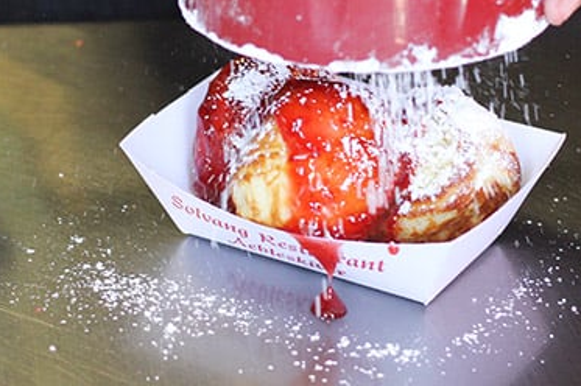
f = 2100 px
Query: Tell me the distance from the camera to the white paper food tray. Give it in cm.
Result: 64.6cm.
Query: How far is the red syrup drip from me, looking through this camera (cm)?
Result: 64.9cm.
